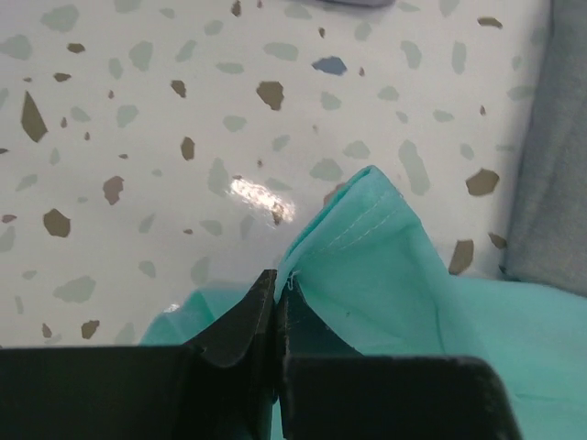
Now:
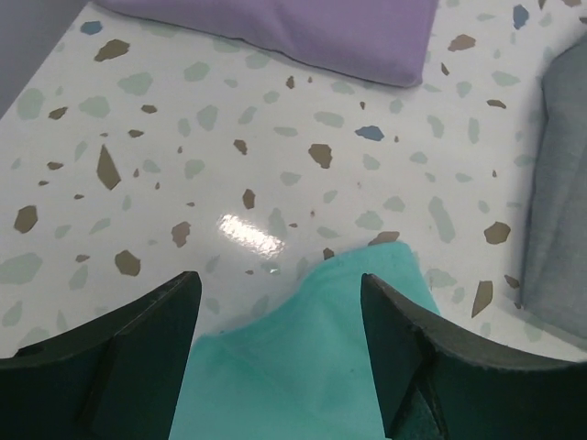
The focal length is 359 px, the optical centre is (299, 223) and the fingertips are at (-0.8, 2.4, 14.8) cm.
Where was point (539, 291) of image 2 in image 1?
[526, 252]
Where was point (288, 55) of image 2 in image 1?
out of view
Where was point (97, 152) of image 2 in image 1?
[21, 100]
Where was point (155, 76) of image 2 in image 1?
[82, 9]
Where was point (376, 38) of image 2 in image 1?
out of view
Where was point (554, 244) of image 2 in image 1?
[548, 193]
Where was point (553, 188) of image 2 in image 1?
[552, 123]
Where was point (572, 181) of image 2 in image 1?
[577, 114]
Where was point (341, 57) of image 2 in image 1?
out of view
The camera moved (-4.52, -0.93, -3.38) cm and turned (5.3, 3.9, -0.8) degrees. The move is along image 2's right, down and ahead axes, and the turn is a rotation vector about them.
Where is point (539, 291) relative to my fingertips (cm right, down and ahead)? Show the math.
Same point in image 1: (526, 252)
Lens distortion: small
Corrected for the turn = (526, 252) rotated by (-5.3, -3.9, 0.8) degrees = (495, 287)
Shift in x = 495 - 539 = -44 px
Pixels from centre = 495 - 299 = 196 px
Depth = (focal length × move right - pixels from centre × move ahead) / shift = (359 × (-4.52) - 196 × (-3.38)) / (-44) = (-1622.68 - (-662.48)) / (-44) = -960.2 / (-44) = 21.8 cm
Right of the camera ≈ 14.8 cm
Down from the camera ≈ 4.3 cm
From the fingertips = (right, down, depth) - fingertips = (14.8, 4.3, 21.8) - (-0.8, 2.4, 14.8) = (15.6, 1.9, 7.0) cm
If I closed now, would that point be between the fingertips? no
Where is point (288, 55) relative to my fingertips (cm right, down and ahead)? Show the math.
Same point in image 1: out of view, so can't triangulate
Depth ≈ 25.5 cm
Right of the camera = (x - centre x) × depth / focal length = (288 - 299) × 25.5 / 359 = -0.8 cm
Down from the camera = (y - centre y) × depth / focal length = (55 - 223) × 25.5 / 359 = -11.9 cm
From the fingertips = (right, down, depth) - fingertips = (-0.8, -11.9, 25.5) - (-0.8, 2.4, 14.8) = (0.0, -14.3, 10.7) cm
If I closed now, would that point be between the fingertips? no
